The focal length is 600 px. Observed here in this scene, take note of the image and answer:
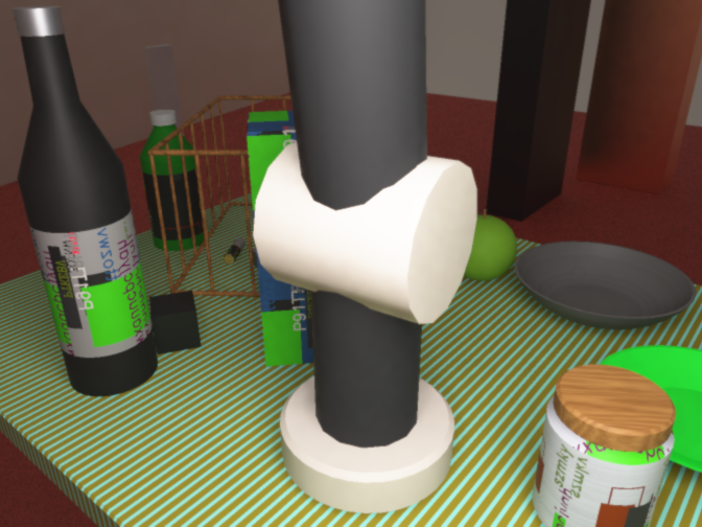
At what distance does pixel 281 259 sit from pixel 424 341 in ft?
0.85

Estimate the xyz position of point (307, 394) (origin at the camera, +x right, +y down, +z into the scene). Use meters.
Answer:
(-0.033, 0.098, 0.452)

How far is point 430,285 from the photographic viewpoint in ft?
1.12

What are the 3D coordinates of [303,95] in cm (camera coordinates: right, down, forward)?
(-2.4, -8.4, 30.3)

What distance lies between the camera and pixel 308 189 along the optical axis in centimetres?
33.9

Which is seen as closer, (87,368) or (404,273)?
(404,273)

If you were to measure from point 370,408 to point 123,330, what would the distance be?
0.23 metres

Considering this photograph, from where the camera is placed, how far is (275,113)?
507 millimetres

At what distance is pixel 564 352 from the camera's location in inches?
22.11

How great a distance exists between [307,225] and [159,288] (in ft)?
1.29

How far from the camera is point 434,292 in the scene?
34.8 centimetres

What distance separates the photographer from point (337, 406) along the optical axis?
393mm

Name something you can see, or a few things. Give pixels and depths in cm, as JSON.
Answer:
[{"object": "bottle", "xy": [80, 223], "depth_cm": 43.9}, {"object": "jar", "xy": [603, 449], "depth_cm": 33.7}, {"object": "bowl", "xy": [604, 284], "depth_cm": 67.0}]

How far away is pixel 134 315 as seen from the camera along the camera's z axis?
0.49m

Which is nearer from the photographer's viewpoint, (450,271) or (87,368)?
(450,271)

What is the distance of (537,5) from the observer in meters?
2.40

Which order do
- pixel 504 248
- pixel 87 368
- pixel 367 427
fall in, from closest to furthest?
pixel 367 427
pixel 87 368
pixel 504 248

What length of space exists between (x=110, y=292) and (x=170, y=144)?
0.30m
